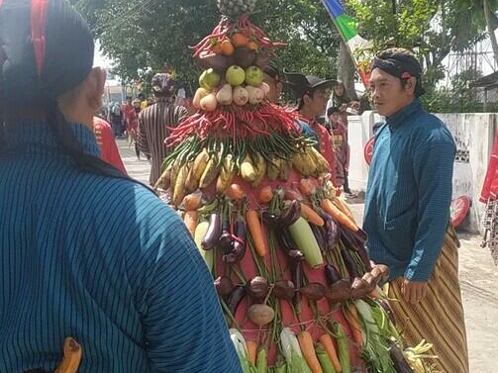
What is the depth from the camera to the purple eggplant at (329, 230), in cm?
234.0
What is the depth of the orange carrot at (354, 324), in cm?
227.1
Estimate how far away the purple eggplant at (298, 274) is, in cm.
224.2
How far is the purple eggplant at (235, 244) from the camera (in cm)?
221.1
